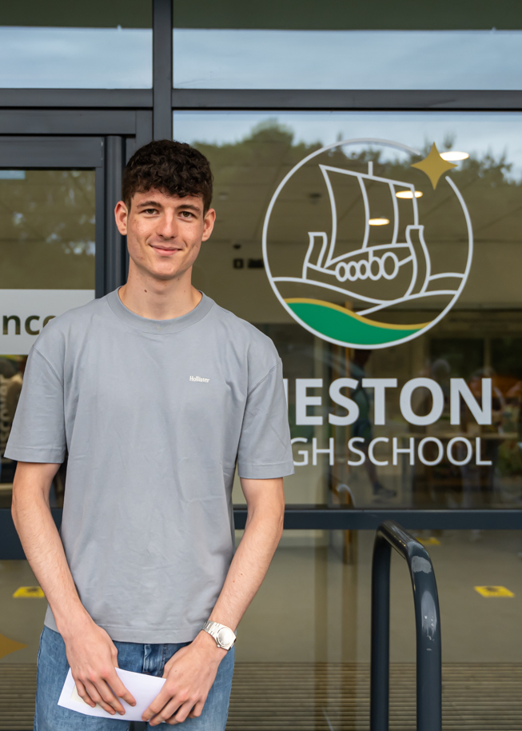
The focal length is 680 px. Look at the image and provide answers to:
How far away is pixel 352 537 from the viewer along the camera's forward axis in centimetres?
256

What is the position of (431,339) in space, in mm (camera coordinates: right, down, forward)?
(619, -94, 2472)

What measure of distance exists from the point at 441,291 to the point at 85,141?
1368 millimetres

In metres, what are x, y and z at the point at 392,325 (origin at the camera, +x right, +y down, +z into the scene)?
(0.47, -0.14, 2.46)

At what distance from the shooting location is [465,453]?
2.44 meters

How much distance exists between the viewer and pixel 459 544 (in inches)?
99.6

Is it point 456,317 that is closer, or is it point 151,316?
point 151,316

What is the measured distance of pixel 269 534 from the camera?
1.42 meters

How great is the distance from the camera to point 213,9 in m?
2.54

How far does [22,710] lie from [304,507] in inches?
47.2

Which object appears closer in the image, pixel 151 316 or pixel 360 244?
pixel 151 316

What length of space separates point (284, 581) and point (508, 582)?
2.78 ft

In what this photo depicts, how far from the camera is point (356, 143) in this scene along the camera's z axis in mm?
2473

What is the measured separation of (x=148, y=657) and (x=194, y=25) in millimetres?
2174

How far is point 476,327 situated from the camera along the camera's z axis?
8.23 ft

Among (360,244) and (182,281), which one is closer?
(182,281)

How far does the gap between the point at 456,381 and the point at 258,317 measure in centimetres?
76

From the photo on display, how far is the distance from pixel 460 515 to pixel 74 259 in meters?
1.64

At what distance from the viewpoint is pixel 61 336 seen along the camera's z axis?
141 centimetres

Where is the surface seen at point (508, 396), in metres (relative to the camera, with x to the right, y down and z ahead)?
(0.91, 0.11, 2.50)

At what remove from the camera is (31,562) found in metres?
1.37
